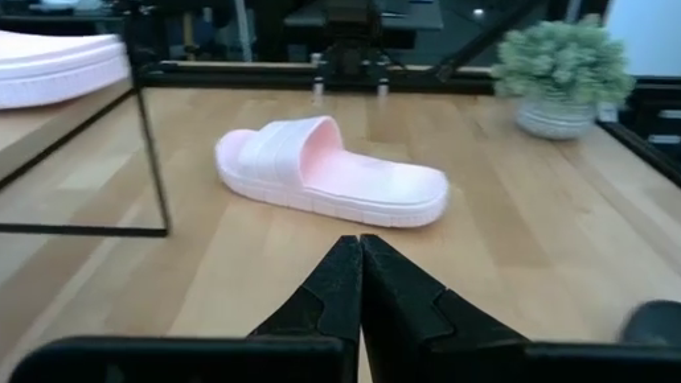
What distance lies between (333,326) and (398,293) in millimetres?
16

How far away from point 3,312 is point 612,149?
64.7cm

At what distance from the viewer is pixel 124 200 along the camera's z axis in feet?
1.341

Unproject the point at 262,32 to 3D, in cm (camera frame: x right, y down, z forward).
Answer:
(-18.6, -37.8, 99.6)

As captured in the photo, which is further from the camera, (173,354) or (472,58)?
(472,58)

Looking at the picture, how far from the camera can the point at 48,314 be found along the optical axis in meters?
0.283

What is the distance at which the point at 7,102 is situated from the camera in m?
0.207

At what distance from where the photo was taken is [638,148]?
55.4cm

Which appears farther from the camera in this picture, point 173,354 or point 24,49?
point 24,49

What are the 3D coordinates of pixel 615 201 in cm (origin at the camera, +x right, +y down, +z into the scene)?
(27.7, 1.0, 44.3)

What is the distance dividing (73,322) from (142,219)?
12.1cm

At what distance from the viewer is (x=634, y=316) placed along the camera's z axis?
27.4 centimetres

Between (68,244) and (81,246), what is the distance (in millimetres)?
12

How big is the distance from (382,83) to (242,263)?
0.452 m

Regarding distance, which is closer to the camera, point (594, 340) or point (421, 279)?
point (421, 279)

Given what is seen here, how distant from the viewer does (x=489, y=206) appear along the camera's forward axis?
427 millimetres

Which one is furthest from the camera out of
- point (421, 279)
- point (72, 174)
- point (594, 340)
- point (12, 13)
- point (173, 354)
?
point (12, 13)

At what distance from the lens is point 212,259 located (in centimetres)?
34.1

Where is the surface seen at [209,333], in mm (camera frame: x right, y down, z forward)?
(-86, 93, 279)

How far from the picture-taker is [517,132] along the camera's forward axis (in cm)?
58.7

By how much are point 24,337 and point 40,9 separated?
177.2 cm

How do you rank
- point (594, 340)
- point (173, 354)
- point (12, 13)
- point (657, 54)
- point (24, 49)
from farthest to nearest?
1. point (12, 13)
2. point (657, 54)
3. point (594, 340)
4. point (24, 49)
5. point (173, 354)

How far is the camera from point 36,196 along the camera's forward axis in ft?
1.339
